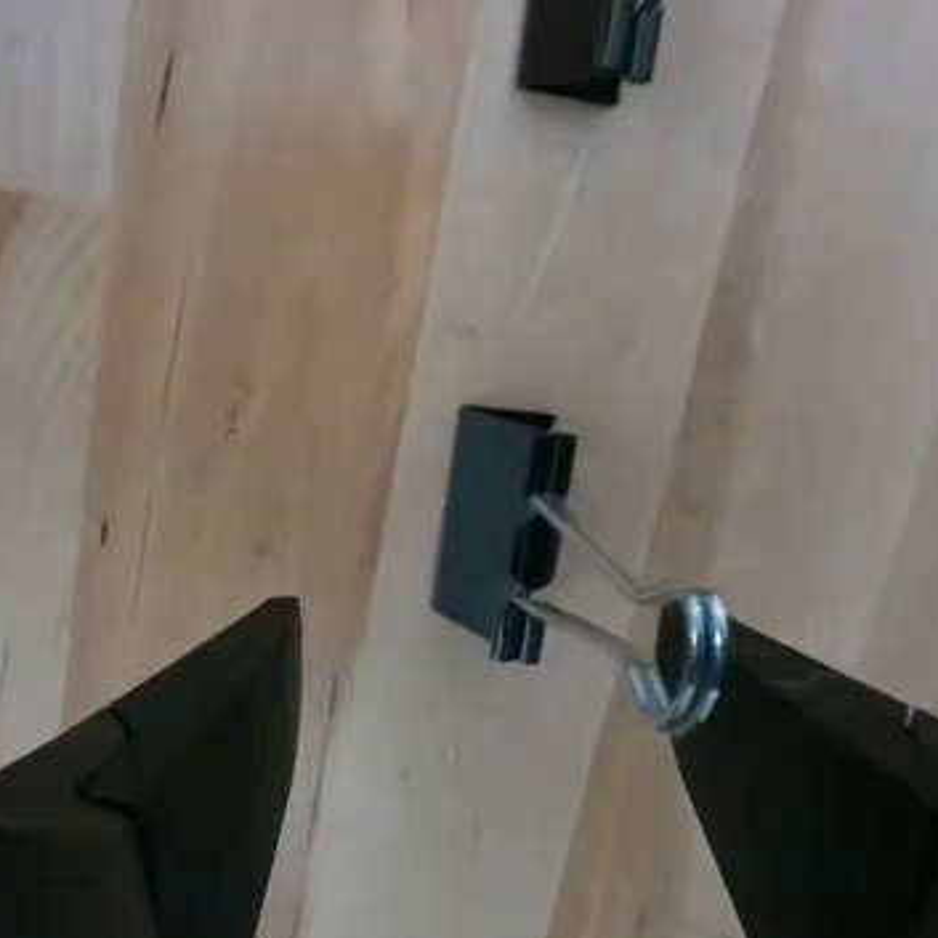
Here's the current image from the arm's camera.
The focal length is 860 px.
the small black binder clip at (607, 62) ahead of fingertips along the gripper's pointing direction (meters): 0.017
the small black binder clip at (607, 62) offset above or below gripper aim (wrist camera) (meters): 0.068 up
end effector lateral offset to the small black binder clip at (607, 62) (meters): 0.014 right
